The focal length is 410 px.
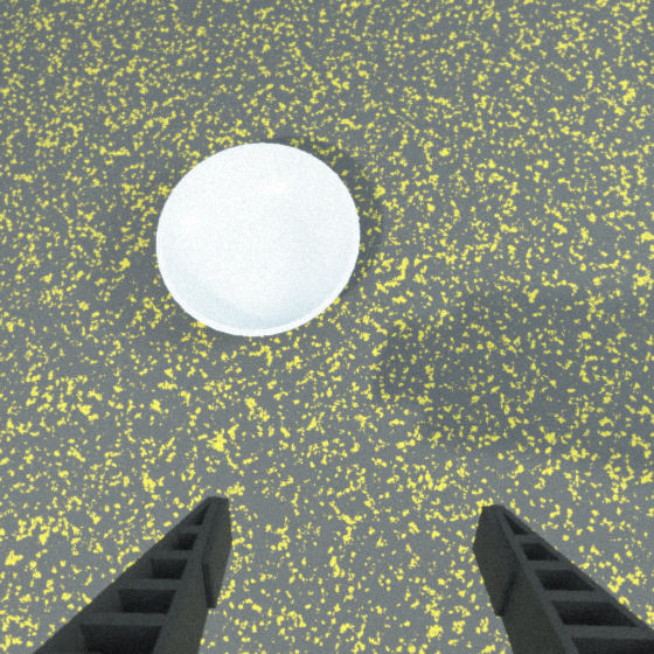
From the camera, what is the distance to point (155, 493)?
0.212 m

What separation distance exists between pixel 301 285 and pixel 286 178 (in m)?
0.061

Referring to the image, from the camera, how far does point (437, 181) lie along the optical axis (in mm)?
238

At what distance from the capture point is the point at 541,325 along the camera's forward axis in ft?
0.722

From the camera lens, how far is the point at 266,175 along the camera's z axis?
0.229 metres

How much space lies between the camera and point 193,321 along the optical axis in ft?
0.748

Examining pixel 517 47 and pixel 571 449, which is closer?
pixel 571 449

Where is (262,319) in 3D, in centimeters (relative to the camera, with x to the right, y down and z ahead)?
(-3.3, -0.4, 21.3)

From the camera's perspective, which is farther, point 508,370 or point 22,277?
point 22,277

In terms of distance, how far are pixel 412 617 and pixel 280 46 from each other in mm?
328

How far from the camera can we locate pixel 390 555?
0.663 ft

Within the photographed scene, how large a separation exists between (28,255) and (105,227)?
0.154ft

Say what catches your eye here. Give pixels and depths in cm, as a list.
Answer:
- bowl (257, 239): 23.1 cm

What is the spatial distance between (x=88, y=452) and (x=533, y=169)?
290 millimetres

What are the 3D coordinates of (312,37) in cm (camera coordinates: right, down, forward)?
(-0.9, -18.1, 25.9)

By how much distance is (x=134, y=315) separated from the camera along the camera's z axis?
0.755 feet

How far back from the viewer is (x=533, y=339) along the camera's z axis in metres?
0.219

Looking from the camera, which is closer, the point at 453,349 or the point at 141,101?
the point at 453,349
